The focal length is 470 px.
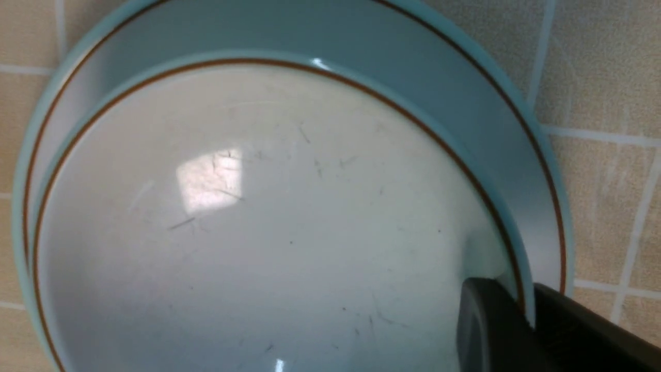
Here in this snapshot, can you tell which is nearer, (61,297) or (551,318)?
(551,318)

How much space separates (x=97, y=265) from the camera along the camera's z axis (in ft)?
0.437

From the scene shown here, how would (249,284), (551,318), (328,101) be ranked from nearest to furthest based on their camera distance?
1. (551,318)
2. (328,101)
3. (249,284)

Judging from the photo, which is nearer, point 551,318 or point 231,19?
point 551,318

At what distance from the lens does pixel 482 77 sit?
0.434 feet

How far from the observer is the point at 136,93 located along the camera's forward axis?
0.385 feet

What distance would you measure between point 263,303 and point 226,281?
0.013 m

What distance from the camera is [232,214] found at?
136 mm

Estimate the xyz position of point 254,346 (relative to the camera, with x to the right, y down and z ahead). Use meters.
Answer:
(-0.023, 0.047, 0.142)

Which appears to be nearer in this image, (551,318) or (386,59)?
(551,318)

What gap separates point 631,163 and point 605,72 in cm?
2.7

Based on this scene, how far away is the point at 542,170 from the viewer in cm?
13.7

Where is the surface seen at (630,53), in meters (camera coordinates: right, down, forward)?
(0.083, -0.038, 0.130)

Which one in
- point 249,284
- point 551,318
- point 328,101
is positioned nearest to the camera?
point 551,318

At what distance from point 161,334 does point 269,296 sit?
3.4 cm

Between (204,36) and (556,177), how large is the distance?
0.108m

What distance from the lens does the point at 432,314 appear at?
13.5cm

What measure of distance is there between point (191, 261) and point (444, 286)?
0.074 m

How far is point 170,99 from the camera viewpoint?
119 millimetres

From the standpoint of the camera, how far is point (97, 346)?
0.136 metres

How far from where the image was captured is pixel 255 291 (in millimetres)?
140

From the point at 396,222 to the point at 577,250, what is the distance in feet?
0.192

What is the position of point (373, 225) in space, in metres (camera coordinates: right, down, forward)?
(0.012, 0.010, 0.132)
